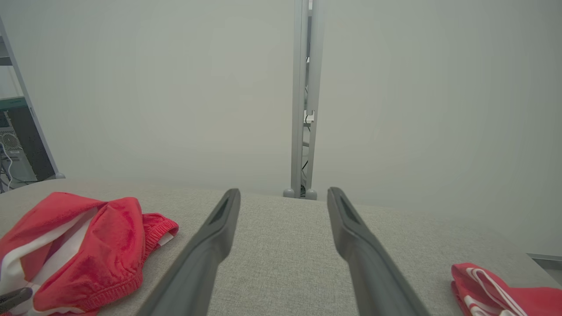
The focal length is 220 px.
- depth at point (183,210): 14.5in
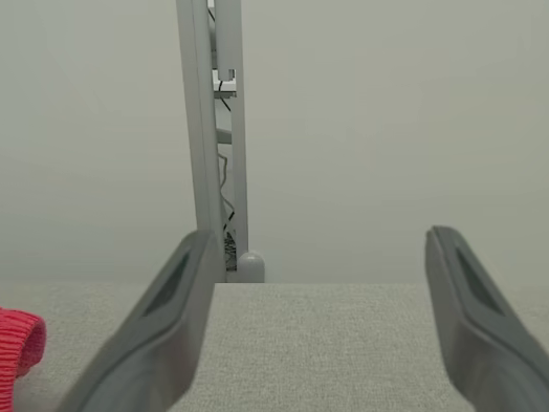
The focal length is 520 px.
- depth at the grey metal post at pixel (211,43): 25.2in
